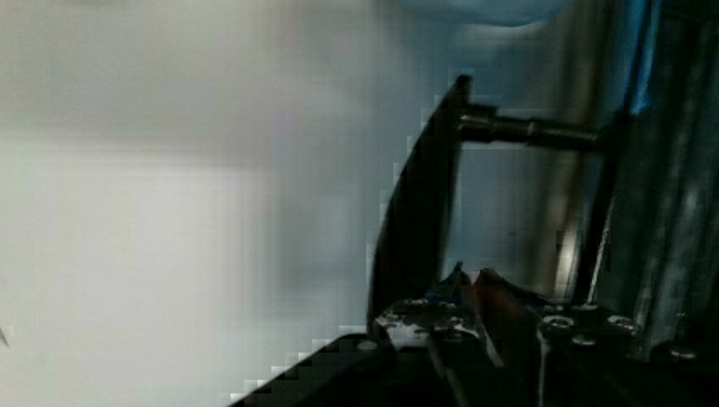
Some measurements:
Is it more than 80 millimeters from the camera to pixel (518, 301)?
yes

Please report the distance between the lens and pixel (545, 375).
About 12.2 centimeters.

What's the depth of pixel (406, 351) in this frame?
Roughly 11.1 centimeters from the viewpoint.

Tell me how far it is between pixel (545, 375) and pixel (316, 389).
Estimated: 5.9 centimeters.

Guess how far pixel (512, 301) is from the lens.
Maybe 14.3 centimeters.

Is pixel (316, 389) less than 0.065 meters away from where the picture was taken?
no

